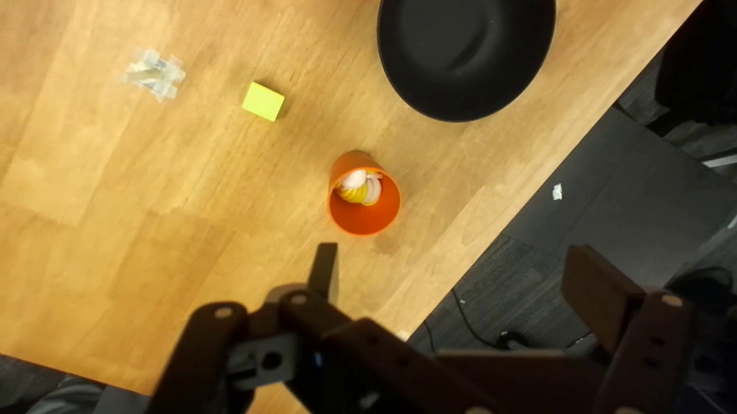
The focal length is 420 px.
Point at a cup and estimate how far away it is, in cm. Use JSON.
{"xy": [368, 220], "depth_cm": 46.6}
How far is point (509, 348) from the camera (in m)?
1.657
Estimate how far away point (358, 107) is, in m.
0.470
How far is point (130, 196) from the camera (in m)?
0.472
